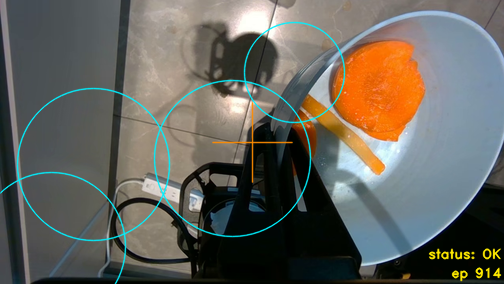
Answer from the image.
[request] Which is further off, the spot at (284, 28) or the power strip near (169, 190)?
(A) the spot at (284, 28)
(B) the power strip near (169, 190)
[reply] (B) the power strip near (169, 190)
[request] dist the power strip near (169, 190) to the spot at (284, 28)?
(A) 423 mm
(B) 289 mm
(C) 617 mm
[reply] (C) 617 mm
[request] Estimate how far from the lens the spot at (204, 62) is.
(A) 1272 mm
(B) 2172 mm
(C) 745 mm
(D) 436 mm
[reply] (C) 745 mm
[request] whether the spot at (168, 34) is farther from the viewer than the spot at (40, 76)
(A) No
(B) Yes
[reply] (B) Yes
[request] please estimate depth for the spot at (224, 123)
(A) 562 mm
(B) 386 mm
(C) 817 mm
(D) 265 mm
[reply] (C) 817 mm
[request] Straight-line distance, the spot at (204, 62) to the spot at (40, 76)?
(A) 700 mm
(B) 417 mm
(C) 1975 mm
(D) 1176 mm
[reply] (B) 417 mm
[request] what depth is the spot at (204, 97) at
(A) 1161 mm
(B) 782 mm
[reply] (B) 782 mm
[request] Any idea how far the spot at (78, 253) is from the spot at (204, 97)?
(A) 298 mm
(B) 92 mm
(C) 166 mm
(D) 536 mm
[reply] (D) 536 mm
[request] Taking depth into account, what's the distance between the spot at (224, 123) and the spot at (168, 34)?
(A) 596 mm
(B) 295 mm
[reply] (B) 295 mm
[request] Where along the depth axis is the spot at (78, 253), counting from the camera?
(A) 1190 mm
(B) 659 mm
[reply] (B) 659 mm
